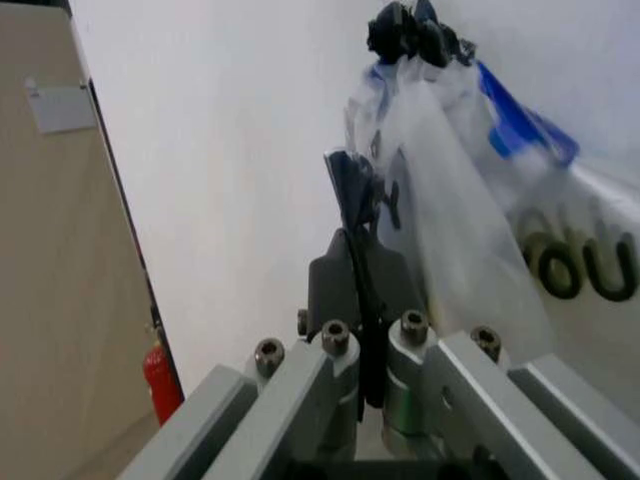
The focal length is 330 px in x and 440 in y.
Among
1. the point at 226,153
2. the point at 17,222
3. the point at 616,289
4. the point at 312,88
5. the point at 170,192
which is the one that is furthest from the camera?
the point at 17,222

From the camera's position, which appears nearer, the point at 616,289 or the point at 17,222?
the point at 616,289

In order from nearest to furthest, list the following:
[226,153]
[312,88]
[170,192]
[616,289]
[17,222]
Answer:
1. [616,289]
2. [312,88]
3. [226,153]
4. [170,192]
5. [17,222]

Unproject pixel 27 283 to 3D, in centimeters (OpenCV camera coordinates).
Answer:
(-159.7, 17.6, 172.8)

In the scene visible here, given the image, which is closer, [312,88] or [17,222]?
[312,88]

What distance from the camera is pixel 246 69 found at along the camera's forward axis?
46.1cm

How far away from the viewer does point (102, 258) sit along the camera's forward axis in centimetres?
198.0

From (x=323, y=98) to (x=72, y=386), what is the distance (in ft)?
6.967

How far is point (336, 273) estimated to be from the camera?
119 mm

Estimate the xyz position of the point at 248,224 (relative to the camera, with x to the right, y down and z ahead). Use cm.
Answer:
(-11.6, -1.8, 52.7)

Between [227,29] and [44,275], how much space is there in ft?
6.446

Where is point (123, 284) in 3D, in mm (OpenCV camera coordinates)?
(-1255, 211, 2041)

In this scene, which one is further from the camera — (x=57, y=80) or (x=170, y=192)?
(x=57, y=80)

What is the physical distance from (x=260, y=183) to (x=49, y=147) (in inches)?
80.95

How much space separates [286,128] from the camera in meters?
0.435

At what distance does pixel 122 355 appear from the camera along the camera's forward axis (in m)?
1.974

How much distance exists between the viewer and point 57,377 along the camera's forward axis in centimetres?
176.1

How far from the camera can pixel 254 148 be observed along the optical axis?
48.3 centimetres

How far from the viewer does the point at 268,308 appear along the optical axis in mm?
537

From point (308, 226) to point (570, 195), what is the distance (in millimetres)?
298

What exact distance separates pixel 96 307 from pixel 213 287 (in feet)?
5.699

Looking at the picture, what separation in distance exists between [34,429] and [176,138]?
1853mm

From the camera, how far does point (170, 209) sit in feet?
2.254
